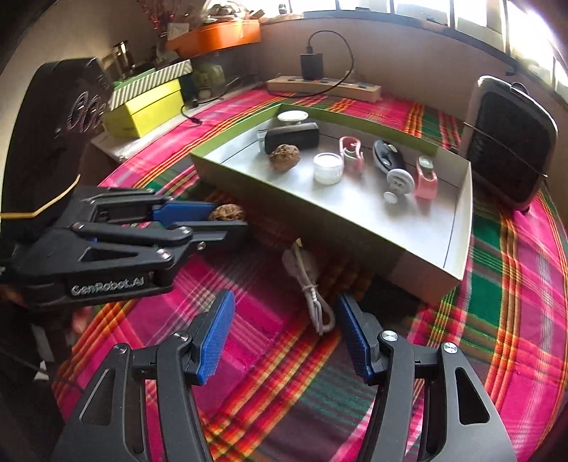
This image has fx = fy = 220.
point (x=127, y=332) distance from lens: 5 inches
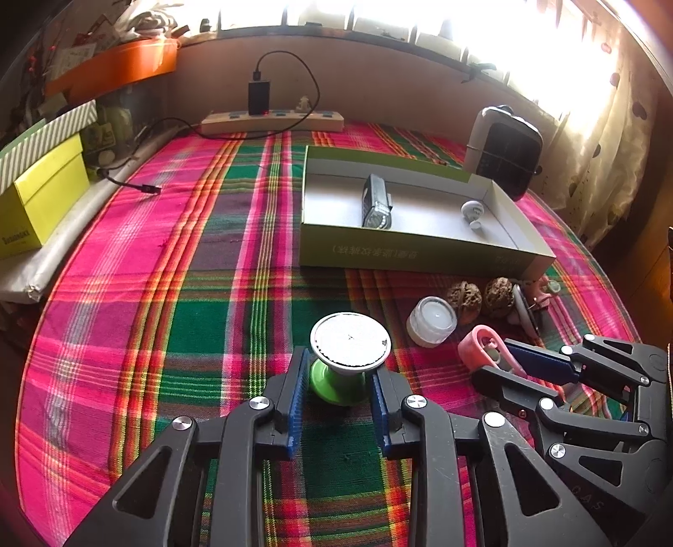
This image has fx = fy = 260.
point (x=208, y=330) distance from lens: 5 inches
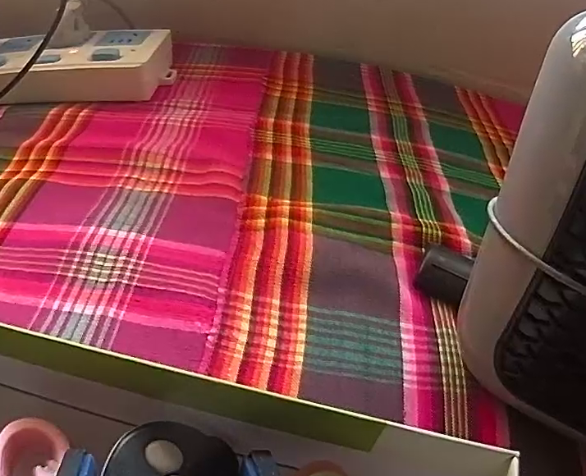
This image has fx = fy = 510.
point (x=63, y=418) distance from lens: 5 inches
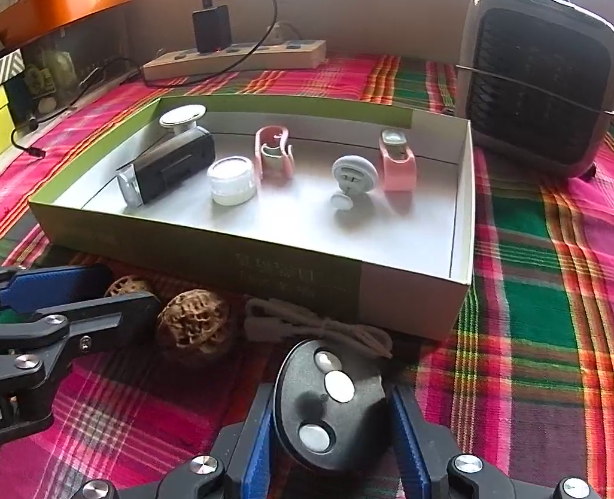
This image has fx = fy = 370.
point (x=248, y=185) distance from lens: 8 inches
